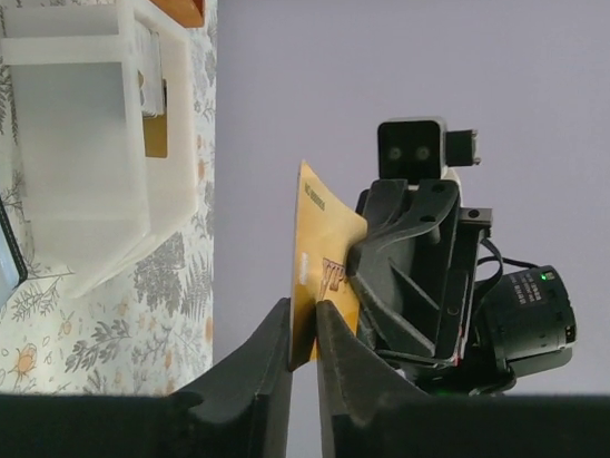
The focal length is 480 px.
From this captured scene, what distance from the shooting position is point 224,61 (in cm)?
82.4

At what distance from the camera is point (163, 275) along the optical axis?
0.537 metres

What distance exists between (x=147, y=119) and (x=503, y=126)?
0.634 metres

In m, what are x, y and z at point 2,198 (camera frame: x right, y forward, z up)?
(-0.175, 0.278, 0.017)

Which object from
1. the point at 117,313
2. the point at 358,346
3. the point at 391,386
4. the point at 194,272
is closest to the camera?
the point at 391,386

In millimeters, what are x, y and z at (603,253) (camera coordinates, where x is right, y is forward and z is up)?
(479, 751, -39)

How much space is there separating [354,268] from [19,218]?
22.5 cm

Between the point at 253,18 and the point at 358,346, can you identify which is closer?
the point at 358,346

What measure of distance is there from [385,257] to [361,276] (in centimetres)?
2.8

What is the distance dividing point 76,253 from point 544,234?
0.703 m

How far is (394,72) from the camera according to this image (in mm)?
806

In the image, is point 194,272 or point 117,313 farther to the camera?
point 194,272

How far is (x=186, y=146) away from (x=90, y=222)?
11.8cm

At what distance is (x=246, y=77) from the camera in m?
0.820

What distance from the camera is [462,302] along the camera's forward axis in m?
0.240

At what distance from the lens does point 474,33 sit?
80.0cm

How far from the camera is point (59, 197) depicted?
28.7 cm

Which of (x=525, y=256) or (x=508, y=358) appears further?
(x=525, y=256)

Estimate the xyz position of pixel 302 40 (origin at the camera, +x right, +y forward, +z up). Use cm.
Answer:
(-0.4, 82.2, 31.8)

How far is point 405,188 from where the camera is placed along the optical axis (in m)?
0.275

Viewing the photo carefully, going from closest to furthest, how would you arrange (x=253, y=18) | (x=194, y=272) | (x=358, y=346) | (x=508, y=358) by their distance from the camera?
(x=358, y=346) < (x=508, y=358) < (x=194, y=272) < (x=253, y=18)

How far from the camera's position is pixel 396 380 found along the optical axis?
85 mm

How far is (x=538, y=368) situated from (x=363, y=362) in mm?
281
